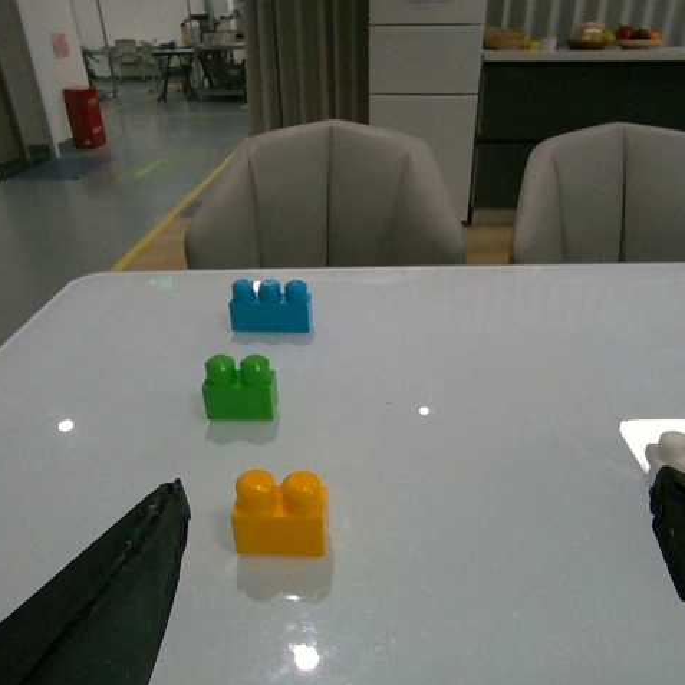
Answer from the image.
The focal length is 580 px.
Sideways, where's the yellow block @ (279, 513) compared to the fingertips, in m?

Left by 0.057 m

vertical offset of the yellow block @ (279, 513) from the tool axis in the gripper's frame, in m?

Down by 0.217 m

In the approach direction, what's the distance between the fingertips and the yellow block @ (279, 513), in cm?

About 20.3 cm

